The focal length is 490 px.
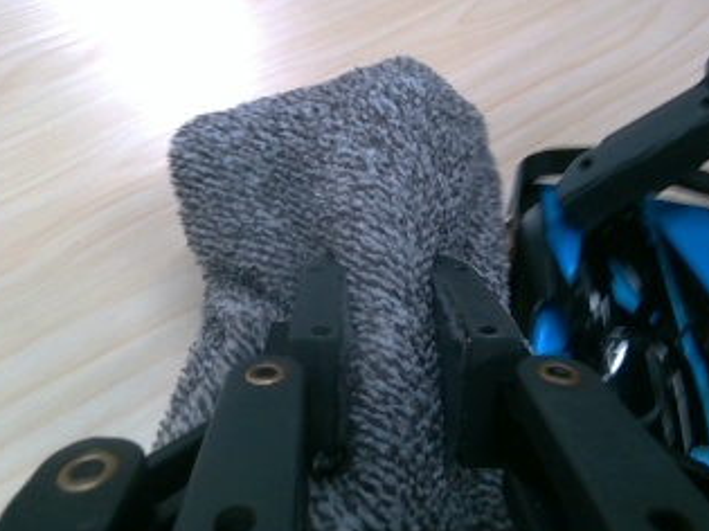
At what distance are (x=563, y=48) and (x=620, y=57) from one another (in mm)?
27

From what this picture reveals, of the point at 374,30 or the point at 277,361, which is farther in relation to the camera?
the point at 374,30

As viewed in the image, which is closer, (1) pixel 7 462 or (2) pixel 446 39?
(1) pixel 7 462

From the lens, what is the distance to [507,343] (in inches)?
2.79

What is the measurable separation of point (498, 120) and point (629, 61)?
3.38 inches

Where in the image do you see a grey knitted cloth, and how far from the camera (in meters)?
(345, 185), 0.088 meters

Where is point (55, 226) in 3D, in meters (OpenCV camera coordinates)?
(-0.095, -0.012, 0.150)

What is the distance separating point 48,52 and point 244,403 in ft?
0.653

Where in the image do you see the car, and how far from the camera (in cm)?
(651, 311), 11.9 cm

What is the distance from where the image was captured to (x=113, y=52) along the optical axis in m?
0.195

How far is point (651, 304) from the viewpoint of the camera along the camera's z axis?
4.73 inches

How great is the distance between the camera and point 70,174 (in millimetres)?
161

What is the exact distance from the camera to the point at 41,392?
12.4 cm

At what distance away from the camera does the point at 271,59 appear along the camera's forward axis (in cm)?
20.4

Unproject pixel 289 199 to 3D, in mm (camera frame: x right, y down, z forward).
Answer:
(-12, -12, 92)

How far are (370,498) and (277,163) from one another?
0.199ft

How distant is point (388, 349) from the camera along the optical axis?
7.8 centimetres

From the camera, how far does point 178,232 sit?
0.155m

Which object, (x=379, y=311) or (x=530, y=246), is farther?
(x=530, y=246)
